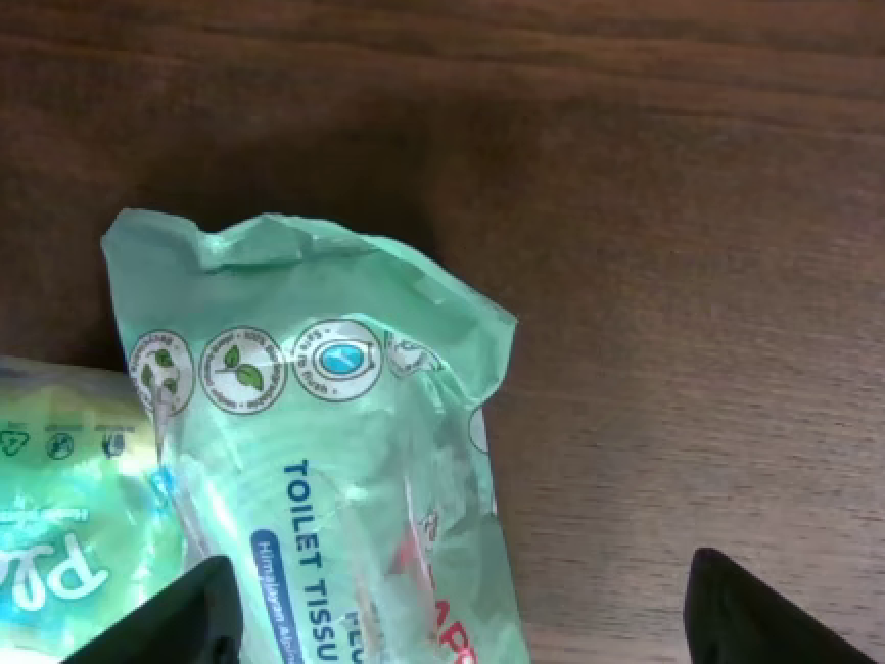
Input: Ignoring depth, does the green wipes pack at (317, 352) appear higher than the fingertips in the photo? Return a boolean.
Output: True
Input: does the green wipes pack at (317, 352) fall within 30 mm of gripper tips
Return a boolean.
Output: False
